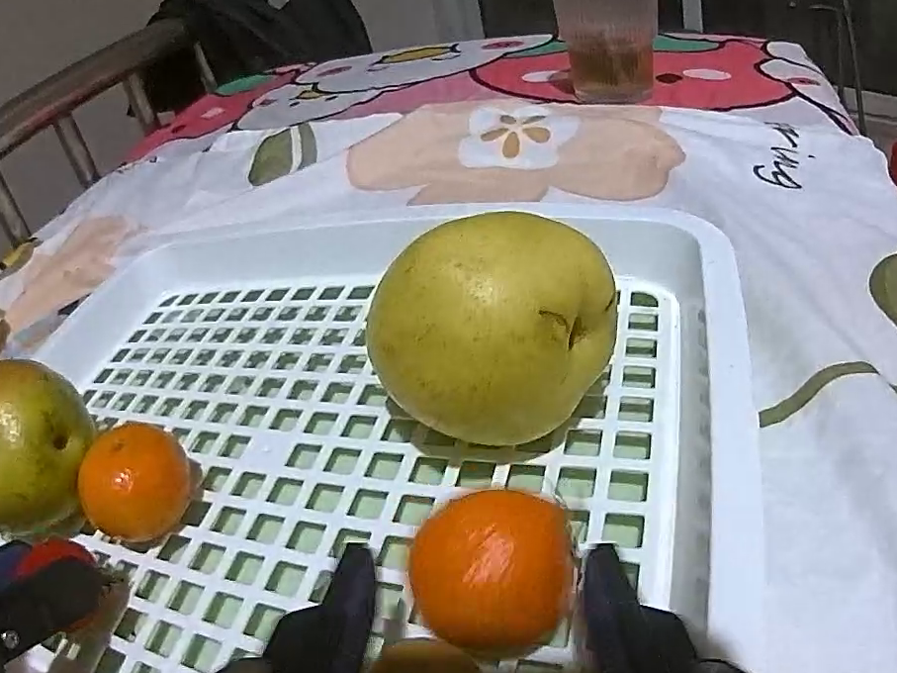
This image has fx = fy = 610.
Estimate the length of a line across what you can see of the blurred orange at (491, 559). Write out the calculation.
True size ~ 3.8 cm
Endpoints: (491, 489), (491, 659)
Apparent size = 659 - 489 = 170 px
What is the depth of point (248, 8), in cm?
75.8
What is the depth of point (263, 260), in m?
0.293
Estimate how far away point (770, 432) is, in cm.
18.7
